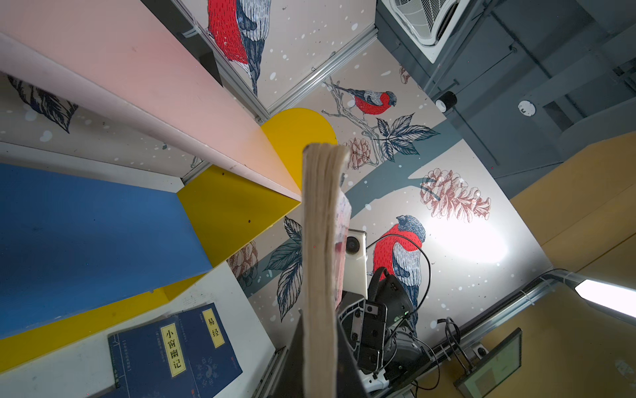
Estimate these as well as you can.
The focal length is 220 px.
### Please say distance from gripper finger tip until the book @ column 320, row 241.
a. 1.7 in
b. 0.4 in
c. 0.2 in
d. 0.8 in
a. 1.7 in

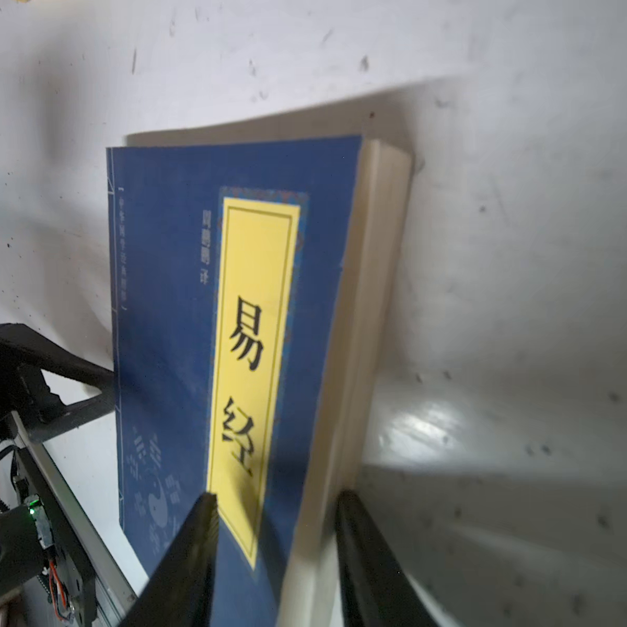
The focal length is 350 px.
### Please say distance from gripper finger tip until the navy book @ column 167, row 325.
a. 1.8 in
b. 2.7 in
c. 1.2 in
b. 2.7 in

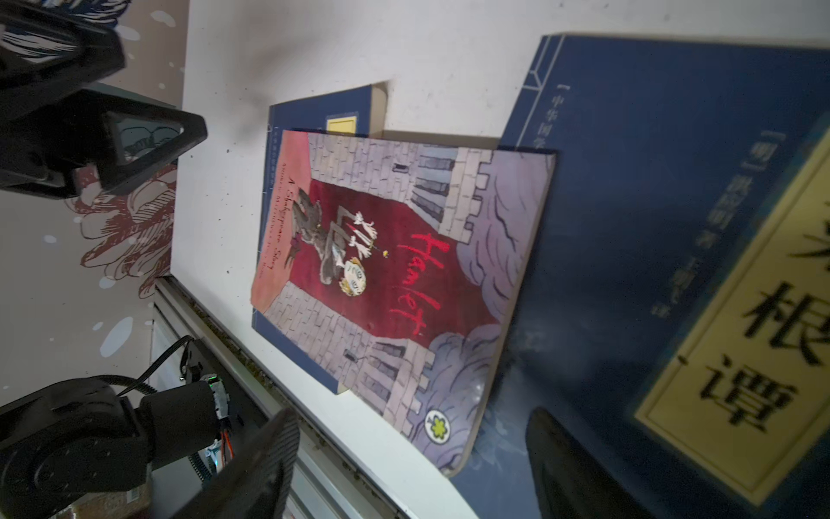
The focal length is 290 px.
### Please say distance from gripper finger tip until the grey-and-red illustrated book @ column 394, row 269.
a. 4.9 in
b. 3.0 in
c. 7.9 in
b. 3.0 in

